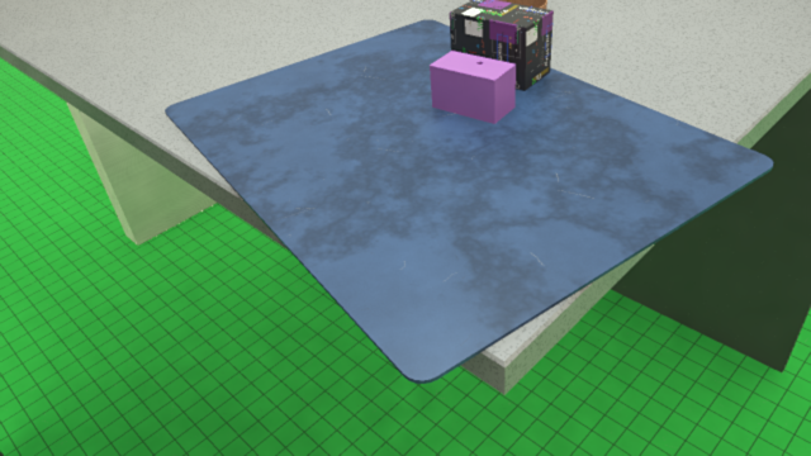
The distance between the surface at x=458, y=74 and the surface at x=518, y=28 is 7.0 centimetres.
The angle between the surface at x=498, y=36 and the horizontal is 90 degrees.
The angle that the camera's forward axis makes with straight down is 52 degrees.
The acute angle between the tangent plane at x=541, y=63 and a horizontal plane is 90 degrees.
